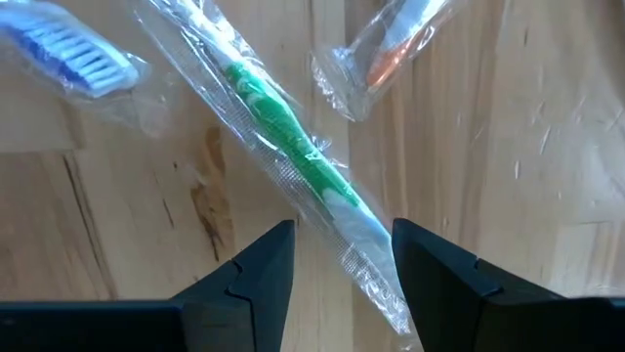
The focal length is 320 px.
Depth to the spot at pixel (404, 191), please.
1: 12 cm 2: 7 cm
1
distance from the green toothbrush @ (283, 117) to the orange toothbrush @ (395, 44)?
1: 3 cm 2: 4 cm
2
How far into the scene is the green toothbrush @ (283, 117), counting from the camera?
1: 17 cm 2: 10 cm 3: 6 cm
2
Looking at this photo, what's the depth of the spot at pixel (477, 326)?
1: 6 cm 2: 12 cm
1
Tell me how far into the scene the orange toothbrush @ (395, 44) sits, measured from the camera.
1: 10 cm 2: 16 cm
1
How far off is the spot at pixel (302, 203) from whoever took this picture?
1: 11 cm 2: 22 cm
1
